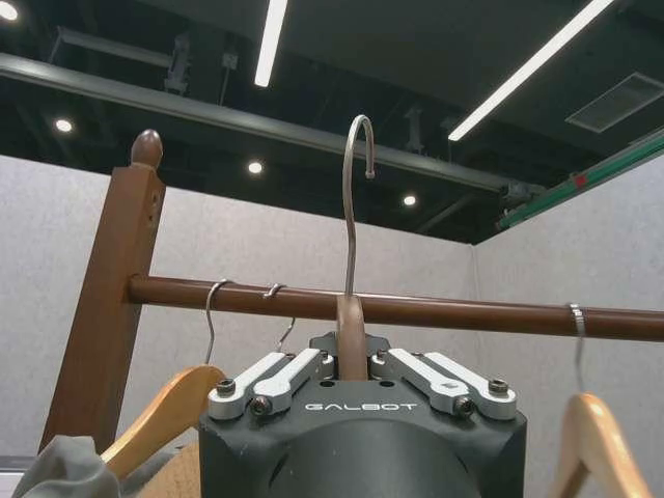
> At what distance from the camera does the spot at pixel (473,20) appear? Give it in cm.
279 centimeters
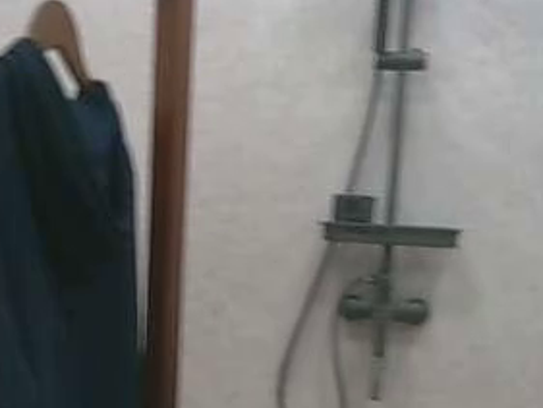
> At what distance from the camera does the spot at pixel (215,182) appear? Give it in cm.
180 centimeters
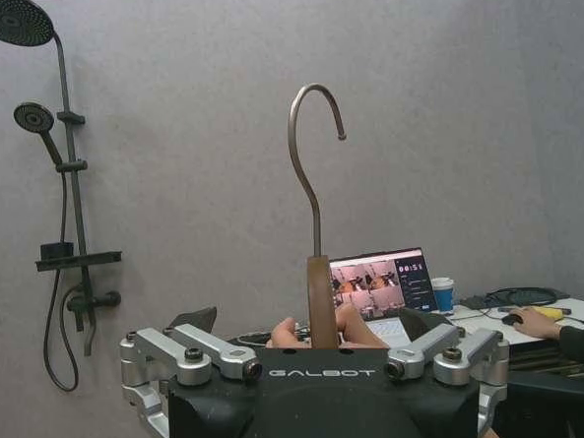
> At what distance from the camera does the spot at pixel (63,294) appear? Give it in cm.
150 centimeters
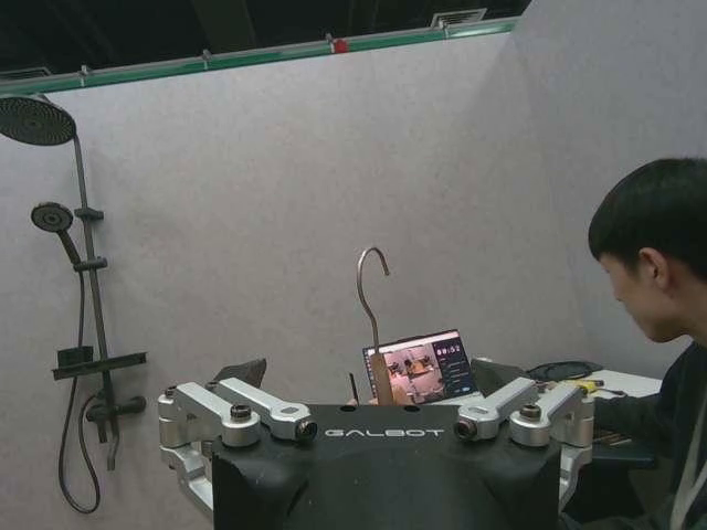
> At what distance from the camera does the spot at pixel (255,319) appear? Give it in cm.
165 centimeters
